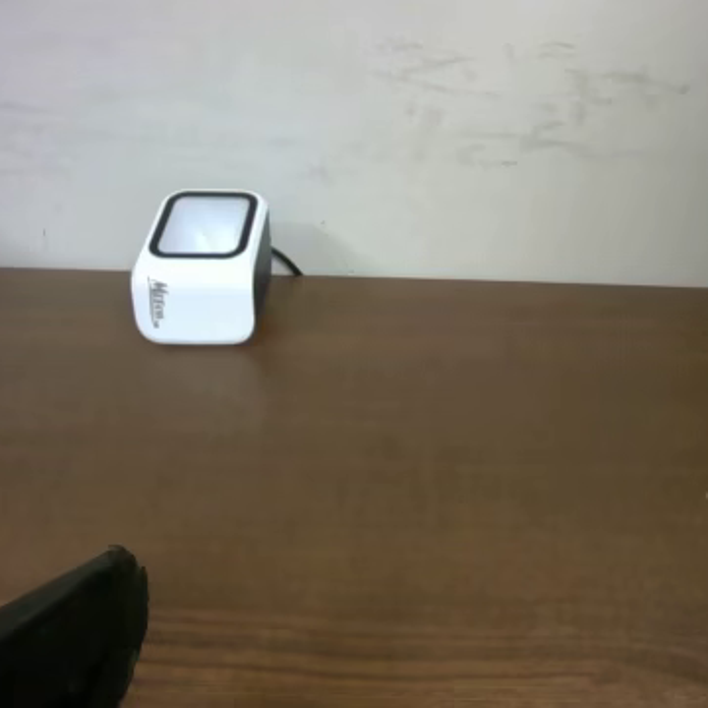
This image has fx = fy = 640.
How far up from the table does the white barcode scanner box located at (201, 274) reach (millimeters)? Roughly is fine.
86
